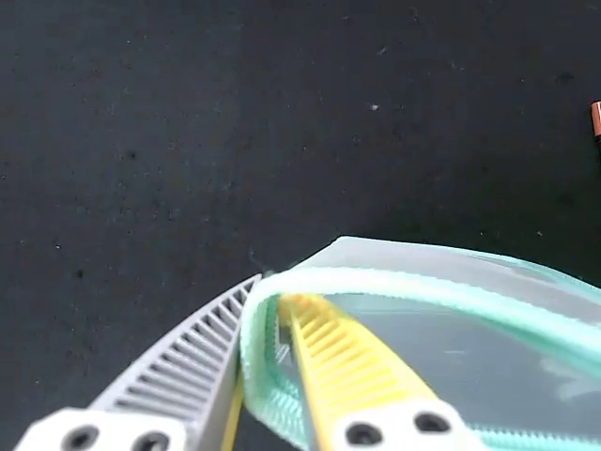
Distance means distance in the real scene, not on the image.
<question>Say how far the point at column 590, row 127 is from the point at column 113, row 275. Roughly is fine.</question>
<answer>28 cm.</answer>
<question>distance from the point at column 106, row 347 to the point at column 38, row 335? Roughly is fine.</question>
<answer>4 cm.</answer>
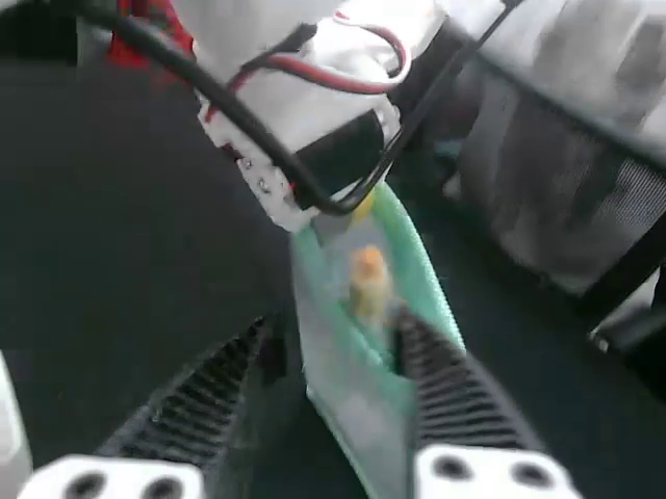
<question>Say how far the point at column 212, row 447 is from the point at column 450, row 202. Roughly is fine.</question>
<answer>49 cm.</answer>
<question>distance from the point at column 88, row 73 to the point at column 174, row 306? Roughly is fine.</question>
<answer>31 cm.</answer>
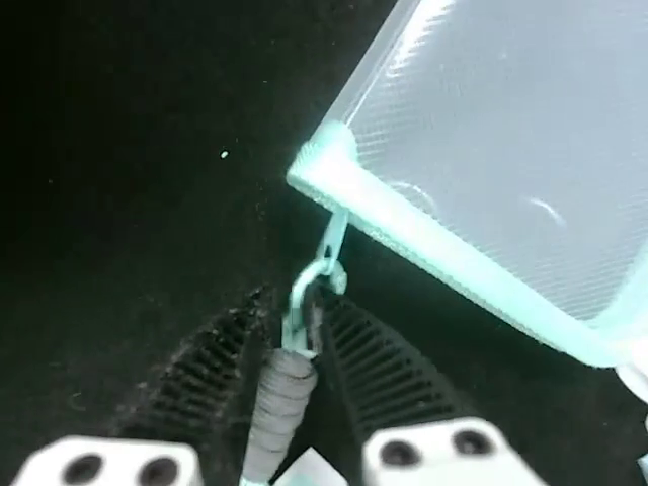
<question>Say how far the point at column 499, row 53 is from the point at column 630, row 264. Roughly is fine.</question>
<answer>8 cm.</answer>
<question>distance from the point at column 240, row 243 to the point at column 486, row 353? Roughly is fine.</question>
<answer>9 cm.</answer>
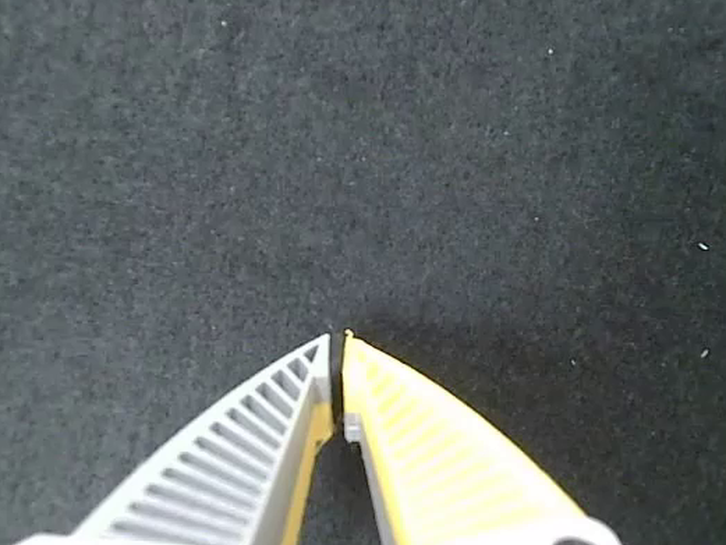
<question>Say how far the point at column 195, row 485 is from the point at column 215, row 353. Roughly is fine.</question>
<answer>7 cm.</answer>
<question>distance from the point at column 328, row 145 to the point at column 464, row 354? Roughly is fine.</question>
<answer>6 cm.</answer>
